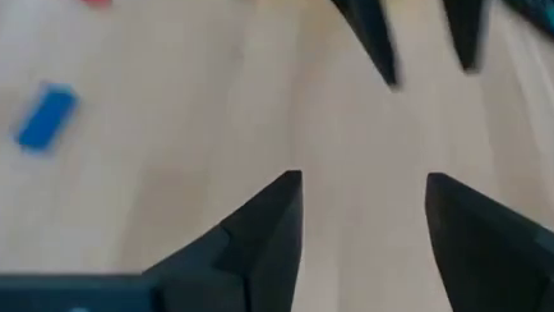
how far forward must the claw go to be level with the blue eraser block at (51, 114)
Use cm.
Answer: ~17.1 cm
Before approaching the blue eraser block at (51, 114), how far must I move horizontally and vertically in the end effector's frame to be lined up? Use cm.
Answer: Left by 20.0 cm, then down by 3.5 cm
